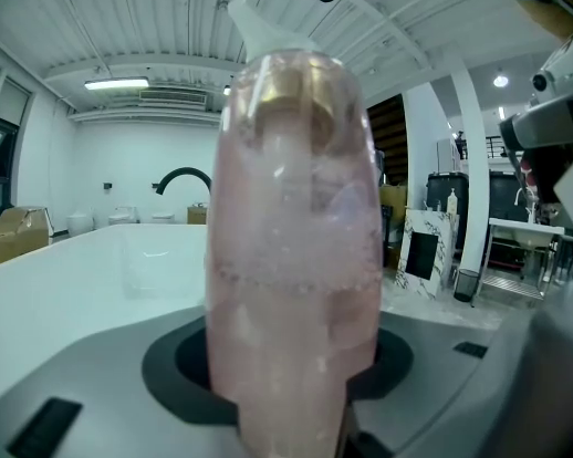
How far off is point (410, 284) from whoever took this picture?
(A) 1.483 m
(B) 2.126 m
A
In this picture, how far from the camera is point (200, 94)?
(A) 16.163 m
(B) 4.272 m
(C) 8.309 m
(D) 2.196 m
D
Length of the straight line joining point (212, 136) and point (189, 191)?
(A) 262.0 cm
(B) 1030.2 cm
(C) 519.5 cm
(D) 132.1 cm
D
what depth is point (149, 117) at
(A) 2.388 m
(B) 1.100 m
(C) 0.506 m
A
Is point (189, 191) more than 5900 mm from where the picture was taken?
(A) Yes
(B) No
B
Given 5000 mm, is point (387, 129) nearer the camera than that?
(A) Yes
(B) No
A
